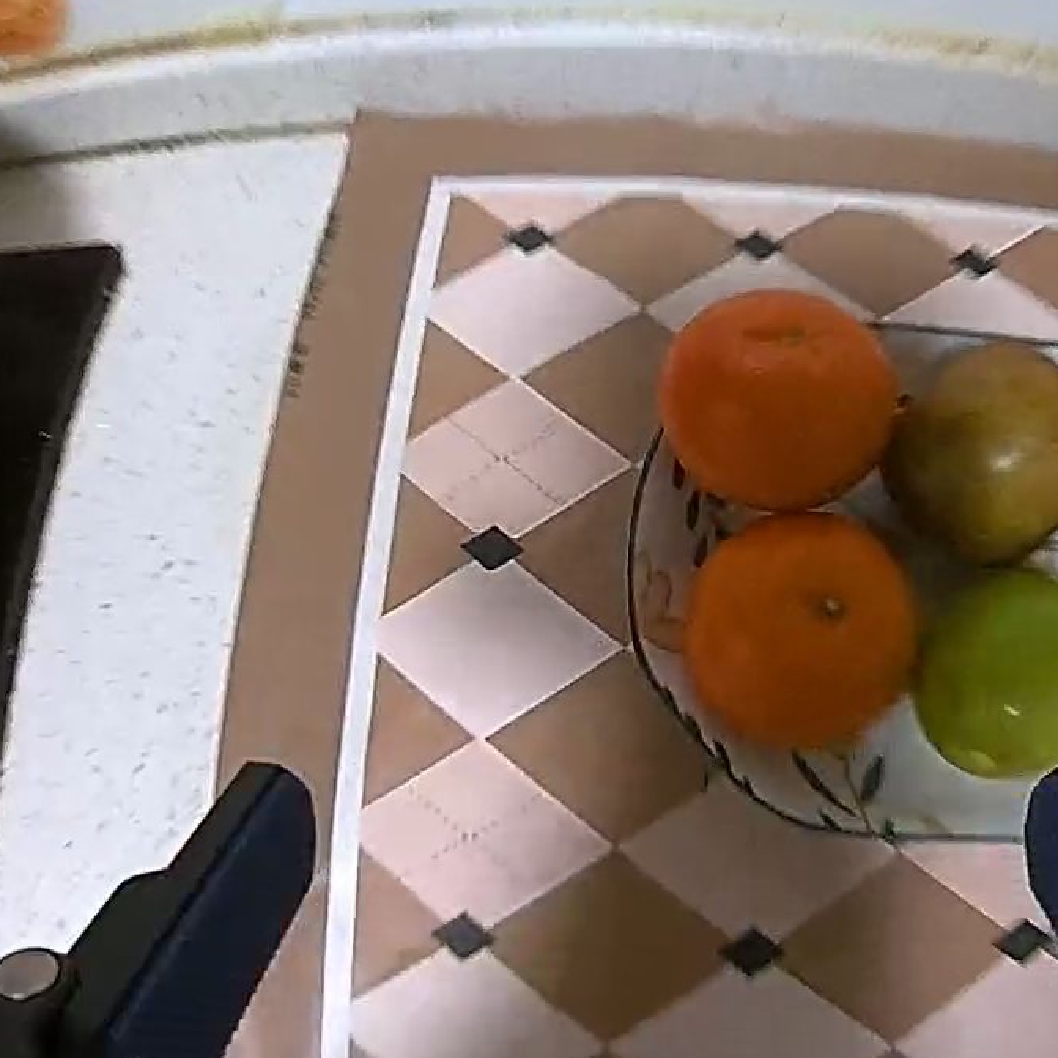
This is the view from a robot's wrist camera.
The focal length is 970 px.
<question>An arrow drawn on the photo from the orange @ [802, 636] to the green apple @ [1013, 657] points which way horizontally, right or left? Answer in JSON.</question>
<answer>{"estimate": "right"}</answer>
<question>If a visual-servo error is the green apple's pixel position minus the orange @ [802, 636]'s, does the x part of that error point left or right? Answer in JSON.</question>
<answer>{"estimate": "right"}</answer>
